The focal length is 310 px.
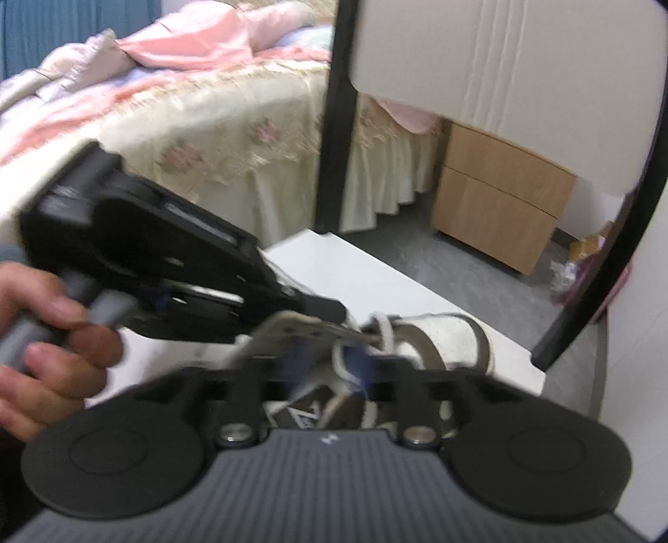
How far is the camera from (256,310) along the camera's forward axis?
0.169 meters

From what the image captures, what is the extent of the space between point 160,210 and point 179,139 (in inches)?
12.92

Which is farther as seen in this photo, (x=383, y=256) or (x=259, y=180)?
(x=383, y=256)

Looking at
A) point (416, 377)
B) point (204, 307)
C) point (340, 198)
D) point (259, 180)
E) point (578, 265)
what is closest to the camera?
point (416, 377)

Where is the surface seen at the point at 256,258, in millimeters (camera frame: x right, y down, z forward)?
(-34, -5, 145)

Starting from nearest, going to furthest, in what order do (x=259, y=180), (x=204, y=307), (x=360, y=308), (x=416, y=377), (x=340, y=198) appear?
1. (x=416, y=377)
2. (x=204, y=307)
3. (x=360, y=308)
4. (x=340, y=198)
5. (x=259, y=180)

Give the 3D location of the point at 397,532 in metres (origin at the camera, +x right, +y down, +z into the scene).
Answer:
(0.010, 0.037, 0.031)

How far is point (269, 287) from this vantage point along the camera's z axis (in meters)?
0.156

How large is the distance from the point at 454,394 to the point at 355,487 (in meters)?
0.041

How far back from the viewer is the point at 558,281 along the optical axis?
0.811 m

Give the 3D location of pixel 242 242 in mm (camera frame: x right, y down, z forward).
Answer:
(-40, -12, 144)

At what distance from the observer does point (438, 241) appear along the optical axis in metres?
1.061

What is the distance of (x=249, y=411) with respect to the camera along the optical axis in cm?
6.3

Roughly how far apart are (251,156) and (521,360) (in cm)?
47.3

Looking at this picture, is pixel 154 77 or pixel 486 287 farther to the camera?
pixel 486 287

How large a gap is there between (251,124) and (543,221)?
83.2 centimetres

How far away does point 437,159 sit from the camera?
107.5 centimetres

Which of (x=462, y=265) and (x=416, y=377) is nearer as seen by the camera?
(x=416, y=377)

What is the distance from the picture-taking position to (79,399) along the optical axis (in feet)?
0.337

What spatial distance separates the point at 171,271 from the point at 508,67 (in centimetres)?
28.2

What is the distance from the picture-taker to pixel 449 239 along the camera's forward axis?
1072 mm

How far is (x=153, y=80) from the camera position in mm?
424

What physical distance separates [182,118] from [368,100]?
45.0cm
